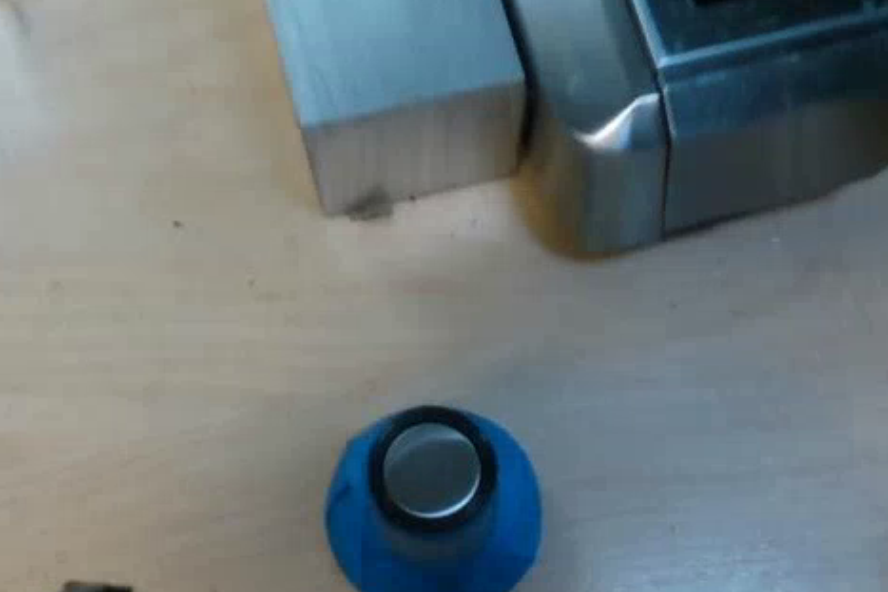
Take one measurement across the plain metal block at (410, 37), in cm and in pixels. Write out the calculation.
Physical size ≈ 5.0 cm
Edge pixels: (284, 70), (505, 13)
Apparent size = √((505 − 284)² + (70 − 13)²) = 228 px
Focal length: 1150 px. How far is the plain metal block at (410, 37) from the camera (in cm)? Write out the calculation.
Distance = focal length × physical size ÷ apparent size = 1150 × 5.0 ÷ 228 = 25.2 cm
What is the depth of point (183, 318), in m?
0.290
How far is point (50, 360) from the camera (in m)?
0.286
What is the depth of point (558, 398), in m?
0.289
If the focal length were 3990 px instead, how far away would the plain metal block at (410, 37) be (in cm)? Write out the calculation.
Distance = focal length × physical size ÷ apparent size = 3990 × 5.0 ÷ 228 = 87.5 cm
